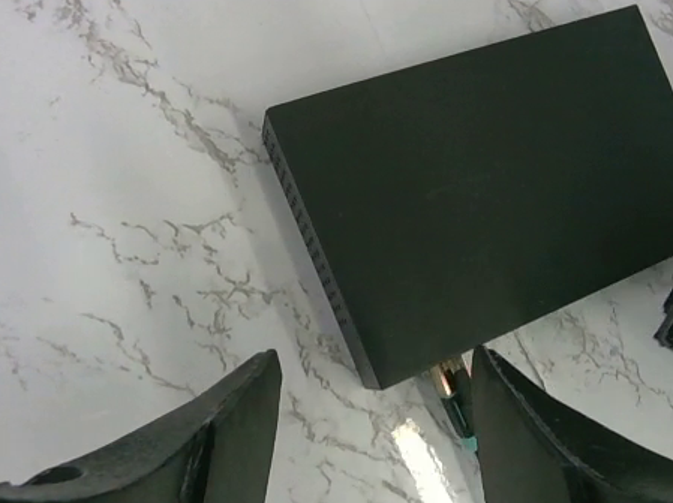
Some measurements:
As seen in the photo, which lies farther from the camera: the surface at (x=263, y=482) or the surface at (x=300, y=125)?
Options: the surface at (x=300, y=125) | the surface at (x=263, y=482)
the surface at (x=300, y=125)

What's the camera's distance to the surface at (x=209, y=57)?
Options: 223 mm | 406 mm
223 mm

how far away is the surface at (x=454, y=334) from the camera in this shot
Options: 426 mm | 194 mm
194 mm

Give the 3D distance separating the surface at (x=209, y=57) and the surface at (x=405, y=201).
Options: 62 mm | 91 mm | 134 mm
91 mm

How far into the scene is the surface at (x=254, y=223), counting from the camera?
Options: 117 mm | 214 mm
214 mm

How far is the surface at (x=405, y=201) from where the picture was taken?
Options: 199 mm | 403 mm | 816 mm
199 mm

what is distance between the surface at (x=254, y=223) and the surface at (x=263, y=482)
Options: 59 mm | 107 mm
107 mm

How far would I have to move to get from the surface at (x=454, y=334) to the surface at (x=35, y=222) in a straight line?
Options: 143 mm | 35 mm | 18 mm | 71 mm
143 mm

